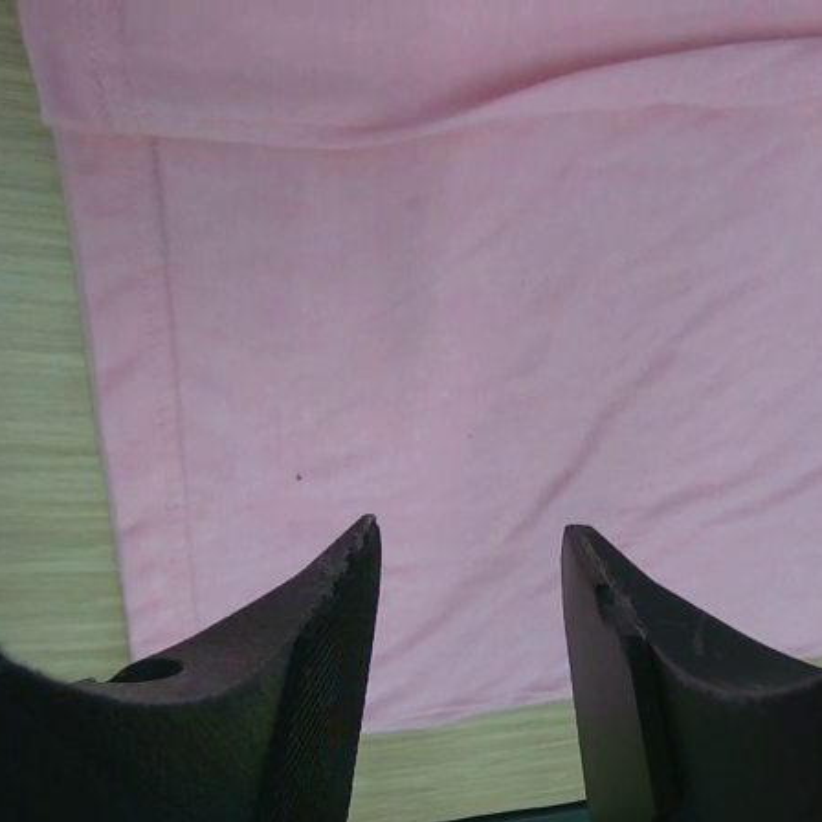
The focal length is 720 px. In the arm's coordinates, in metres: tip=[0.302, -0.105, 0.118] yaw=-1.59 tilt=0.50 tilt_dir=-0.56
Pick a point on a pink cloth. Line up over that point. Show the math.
Pink cloth: at (699, 279)
Where the gripper would land: (388, 363)
Error right in the picture ≈ 0.115 m
Error up in the picture ≈ 0.022 m
Picture right, in the arm's axes = (cos(yaw), sin(yaw)) = (cos(-1.59), sin(-1.59)) = (-0.019, -1.000)
Picture up, in the arm's axes = (-sin(yaw), cos(yaw)) = (1.000, -0.019)
Move = error right * picture right + error up * picture up = 0.115 * (-0.019, -1.000) + 0.022 * (1.000, -0.019) = (0.020, -0.115) m
Goal = tip + move = (0.302, -0.105) + (0.020, -0.115) = (0.322, -0.220) m
Length of the move = sqrt(0.020^2 + (-0.115)^2) = 0.117 m
Lined up before moving (within 0.02 m)? 0.117 >= 0.02, so no
